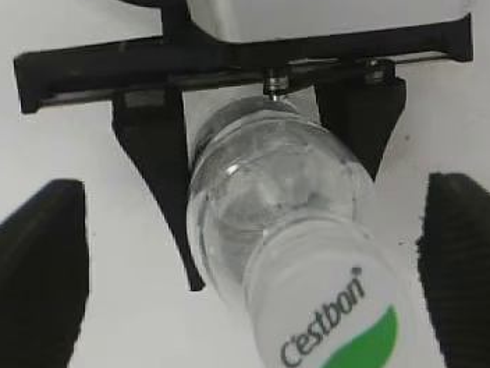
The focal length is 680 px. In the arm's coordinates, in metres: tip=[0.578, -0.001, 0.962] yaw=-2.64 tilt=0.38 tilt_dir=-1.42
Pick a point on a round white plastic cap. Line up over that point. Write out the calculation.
Round white plastic cap: pixel (327, 324)
Spot straight below the gripper: (218, 154)
Offset right in the image ~ 0.014 m
Offset up in the image ~ -0.019 m
Image right, in the arm's axes = (cos(yaw), sin(yaw)) = (cos(-2.64), sin(-2.64)) = (-0.877, -0.481)
Image up, in the arm's axes = (-sin(yaw), cos(yaw)) = (0.481, -0.877)
Move = offset right * image right + offset up * image up = 0.014 * (-0.877, -0.481) + (-0.019) * (0.481, -0.877) = (-0.021, 0.010) m
Target = tip + move = (0.578, -0.001) + (-0.021, 0.010) = (0.557, 0.009) m
Length of the move = sqrt((-0.021)**2 + 0.010**2) = 0.023 m
Lined up before the move (within 0.02 m)? 0.023 >= 0.02, so no
